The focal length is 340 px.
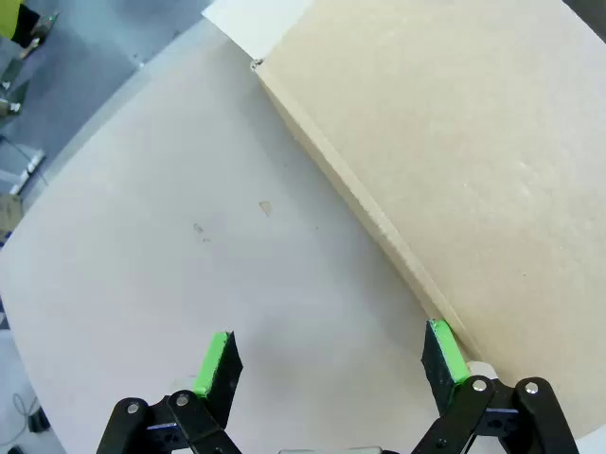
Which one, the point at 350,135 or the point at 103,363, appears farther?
the point at 103,363

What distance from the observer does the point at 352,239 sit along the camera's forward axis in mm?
246

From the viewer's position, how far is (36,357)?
297 mm

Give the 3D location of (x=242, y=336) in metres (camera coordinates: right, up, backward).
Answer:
(-0.046, -0.080, -0.252)

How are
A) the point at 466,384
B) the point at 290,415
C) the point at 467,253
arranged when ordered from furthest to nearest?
the point at 290,415, the point at 467,253, the point at 466,384

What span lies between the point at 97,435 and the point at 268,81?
1.206ft

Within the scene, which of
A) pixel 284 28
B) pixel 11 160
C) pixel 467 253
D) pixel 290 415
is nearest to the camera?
pixel 467 253

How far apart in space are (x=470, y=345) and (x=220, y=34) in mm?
334

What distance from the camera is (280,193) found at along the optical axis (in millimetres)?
261

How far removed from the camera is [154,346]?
0.27 meters

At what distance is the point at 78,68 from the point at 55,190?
1.68 m

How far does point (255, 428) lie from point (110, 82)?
1681 millimetres

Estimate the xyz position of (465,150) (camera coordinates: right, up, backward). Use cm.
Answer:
(6.5, 3.3, -12.5)

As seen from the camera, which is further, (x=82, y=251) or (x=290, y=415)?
(x=82, y=251)

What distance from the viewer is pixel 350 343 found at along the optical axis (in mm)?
236

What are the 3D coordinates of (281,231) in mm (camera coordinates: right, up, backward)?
(-16, 1, -257)

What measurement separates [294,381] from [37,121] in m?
2.05

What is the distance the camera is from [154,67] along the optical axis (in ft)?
4.44

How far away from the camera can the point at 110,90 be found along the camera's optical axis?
4.462ft

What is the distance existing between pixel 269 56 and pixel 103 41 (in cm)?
187.6

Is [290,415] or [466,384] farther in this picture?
[290,415]

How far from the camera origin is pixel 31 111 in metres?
1.47

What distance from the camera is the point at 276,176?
263 mm
